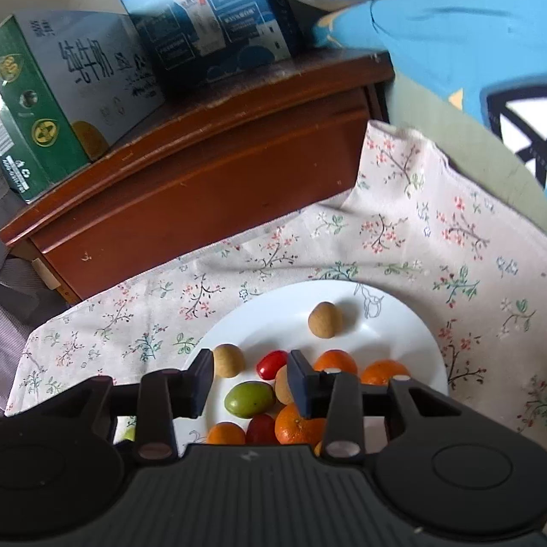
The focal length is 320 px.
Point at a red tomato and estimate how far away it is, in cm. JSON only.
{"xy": [261, 428], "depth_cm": 19.4}
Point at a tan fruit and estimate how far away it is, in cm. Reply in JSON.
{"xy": [325, 321], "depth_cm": 23.3}
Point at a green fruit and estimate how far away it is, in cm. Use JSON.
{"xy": [249, 399], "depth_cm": 20.6}
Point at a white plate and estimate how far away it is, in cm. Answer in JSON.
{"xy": [380, 329], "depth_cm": 22.6}
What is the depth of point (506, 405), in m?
0.148
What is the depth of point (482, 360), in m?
0.179
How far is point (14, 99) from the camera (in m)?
0.217
